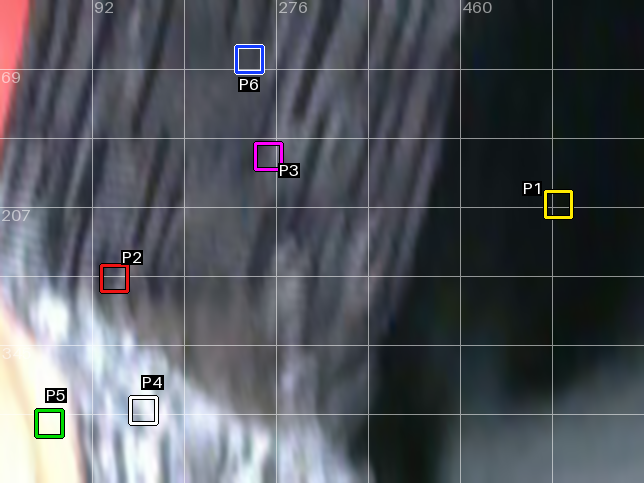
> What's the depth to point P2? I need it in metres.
Approx. 0.120 m
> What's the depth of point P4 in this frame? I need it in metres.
Approx. 0.134 m
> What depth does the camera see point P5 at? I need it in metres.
Approx. 0.155 m
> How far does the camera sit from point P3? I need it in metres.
Approx. 0.113 m
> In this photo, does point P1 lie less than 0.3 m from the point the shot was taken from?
Yes
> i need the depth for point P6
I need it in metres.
Approx. 0.106 m
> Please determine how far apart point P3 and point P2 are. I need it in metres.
Approx. 0.024 m
